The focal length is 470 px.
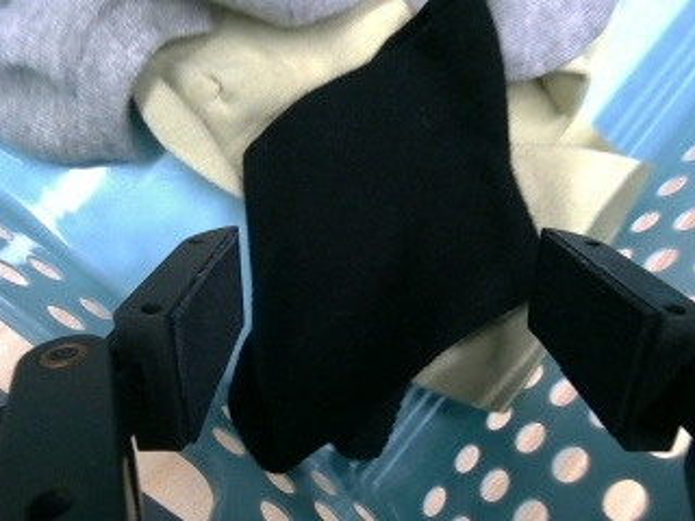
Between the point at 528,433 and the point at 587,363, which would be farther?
the point at 528,433

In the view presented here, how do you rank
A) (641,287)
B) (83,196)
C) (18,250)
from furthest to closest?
(83,196), (18,250), (641,287)

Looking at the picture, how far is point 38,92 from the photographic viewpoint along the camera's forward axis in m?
0.12

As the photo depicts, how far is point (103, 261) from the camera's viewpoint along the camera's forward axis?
139mm

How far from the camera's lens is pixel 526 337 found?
5.20 inches

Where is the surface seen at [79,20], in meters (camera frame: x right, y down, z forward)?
(-0.065, -0.058, 0.115)

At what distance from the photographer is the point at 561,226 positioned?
13.3cm

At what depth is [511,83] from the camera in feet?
0.49

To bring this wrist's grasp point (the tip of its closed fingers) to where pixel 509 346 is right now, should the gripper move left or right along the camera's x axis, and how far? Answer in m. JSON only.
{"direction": "right", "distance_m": 0.034}

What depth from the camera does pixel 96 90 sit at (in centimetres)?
12.0

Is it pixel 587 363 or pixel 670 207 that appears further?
pixel 670 207

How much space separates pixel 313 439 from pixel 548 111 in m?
0.12

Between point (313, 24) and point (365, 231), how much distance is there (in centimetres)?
6.6

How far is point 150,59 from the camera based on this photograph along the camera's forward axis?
4.98 inches

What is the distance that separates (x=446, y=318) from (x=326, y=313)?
0.03m

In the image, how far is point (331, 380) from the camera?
0.12 metres

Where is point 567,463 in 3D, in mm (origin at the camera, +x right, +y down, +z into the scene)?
(51, 47, 107)

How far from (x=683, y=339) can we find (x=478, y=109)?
0.08 m

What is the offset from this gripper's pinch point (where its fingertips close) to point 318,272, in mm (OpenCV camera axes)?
(-20, 1, 12)

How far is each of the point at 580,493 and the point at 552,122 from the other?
0.11 m

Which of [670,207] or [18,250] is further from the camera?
[670,207]

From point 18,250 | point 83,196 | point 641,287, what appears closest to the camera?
point 641,287

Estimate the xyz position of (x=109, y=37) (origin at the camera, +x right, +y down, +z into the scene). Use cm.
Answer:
(-5.9, -5.5, 11.8)

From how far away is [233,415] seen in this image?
0.12 meters

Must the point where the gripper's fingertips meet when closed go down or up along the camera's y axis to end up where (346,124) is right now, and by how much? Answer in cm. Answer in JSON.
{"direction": "up", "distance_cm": 4.0}

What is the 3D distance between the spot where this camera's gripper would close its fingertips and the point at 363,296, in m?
0.01

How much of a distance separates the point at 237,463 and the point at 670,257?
12.2cm
